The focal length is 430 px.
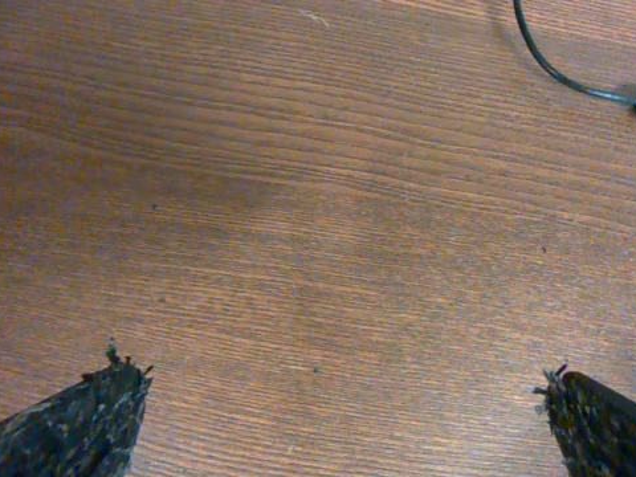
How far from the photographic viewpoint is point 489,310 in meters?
0.190

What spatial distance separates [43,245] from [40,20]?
0.114 metres

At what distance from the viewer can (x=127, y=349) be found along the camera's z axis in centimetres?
19.0

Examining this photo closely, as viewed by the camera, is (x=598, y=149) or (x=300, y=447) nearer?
(x=300, y=447)

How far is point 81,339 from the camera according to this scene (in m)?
0.191

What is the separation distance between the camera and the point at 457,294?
0.191 m

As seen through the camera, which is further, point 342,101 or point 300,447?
point 342,101

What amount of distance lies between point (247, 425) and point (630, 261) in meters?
0.192

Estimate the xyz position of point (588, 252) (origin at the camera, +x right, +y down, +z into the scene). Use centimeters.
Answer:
(13.0, 0.7, 19.4)

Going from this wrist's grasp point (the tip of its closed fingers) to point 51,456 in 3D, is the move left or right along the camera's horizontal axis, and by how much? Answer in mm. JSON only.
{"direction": "left", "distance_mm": 49}

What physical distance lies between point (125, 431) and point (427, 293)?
13.5 cm

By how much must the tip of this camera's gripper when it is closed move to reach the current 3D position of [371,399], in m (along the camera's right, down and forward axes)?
(0.015, 0.035, 0.089)

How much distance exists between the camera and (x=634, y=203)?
198 mm

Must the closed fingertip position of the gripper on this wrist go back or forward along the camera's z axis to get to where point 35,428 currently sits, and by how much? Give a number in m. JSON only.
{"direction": "back", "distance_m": 0.026}

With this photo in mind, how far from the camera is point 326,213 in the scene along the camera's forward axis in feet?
0.657

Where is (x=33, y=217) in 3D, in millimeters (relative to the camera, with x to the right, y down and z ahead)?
(-126, -9, 203)

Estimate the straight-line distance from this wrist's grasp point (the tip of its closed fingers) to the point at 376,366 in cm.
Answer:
9.6

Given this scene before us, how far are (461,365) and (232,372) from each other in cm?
10.0

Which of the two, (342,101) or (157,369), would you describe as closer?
(157,369)

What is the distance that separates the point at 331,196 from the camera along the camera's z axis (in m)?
0.202

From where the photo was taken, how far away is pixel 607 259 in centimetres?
19.3

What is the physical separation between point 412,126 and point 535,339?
0.116m

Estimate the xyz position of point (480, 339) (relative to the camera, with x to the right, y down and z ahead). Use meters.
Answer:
(0.073, 0.046, 0.187)

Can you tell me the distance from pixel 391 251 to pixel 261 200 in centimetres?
6.4

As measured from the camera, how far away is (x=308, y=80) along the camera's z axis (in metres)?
0.214
